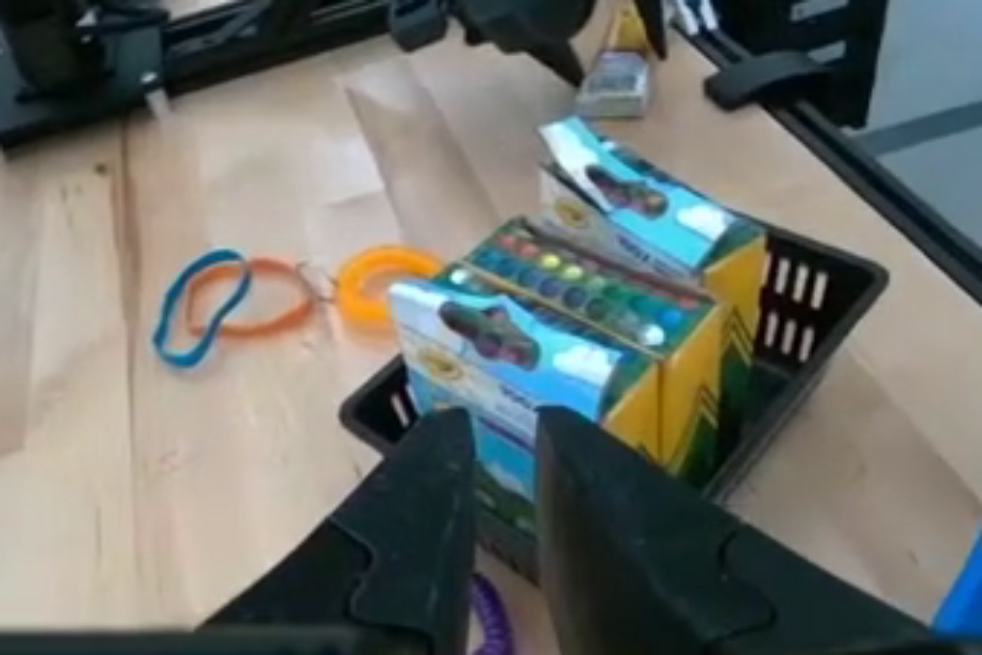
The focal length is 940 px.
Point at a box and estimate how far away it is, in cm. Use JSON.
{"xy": [624, 210], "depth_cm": 27.1}
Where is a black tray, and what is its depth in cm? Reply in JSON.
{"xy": [386, 412], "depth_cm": 30.8}
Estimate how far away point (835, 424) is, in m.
0.331
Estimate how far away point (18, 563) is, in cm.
35.2
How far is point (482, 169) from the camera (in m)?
0.483
